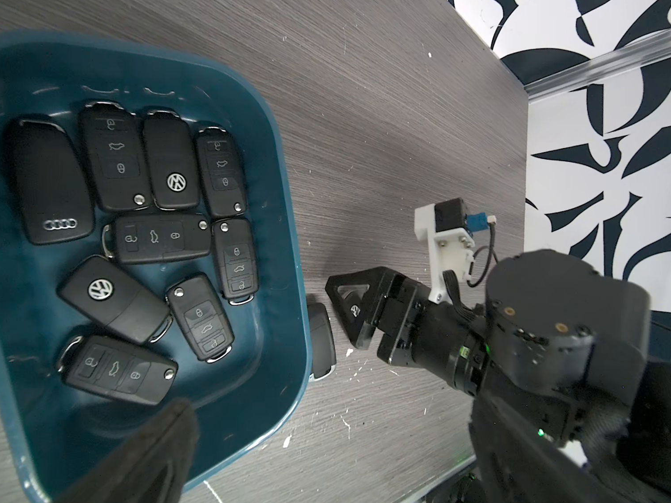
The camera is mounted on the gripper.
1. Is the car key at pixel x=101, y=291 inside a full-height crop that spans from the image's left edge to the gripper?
Yes.
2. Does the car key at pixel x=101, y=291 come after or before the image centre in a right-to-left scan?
After.
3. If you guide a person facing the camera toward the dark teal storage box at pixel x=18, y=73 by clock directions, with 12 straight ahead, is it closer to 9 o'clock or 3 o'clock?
3 o'clock.
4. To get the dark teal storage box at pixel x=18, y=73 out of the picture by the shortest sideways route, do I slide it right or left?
Left.
